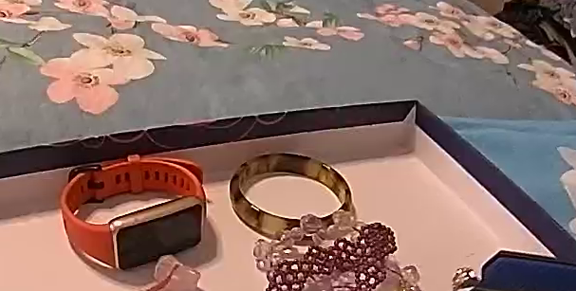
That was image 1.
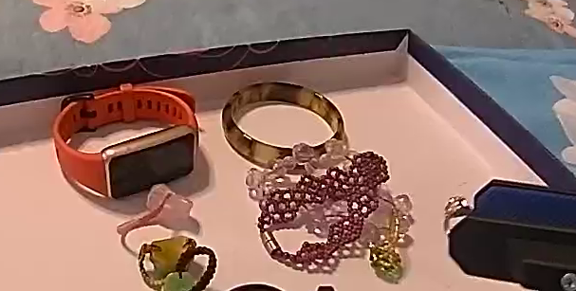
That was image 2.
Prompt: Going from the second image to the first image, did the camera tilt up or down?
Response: Up

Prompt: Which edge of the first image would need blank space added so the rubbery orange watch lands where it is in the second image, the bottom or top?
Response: Bottom

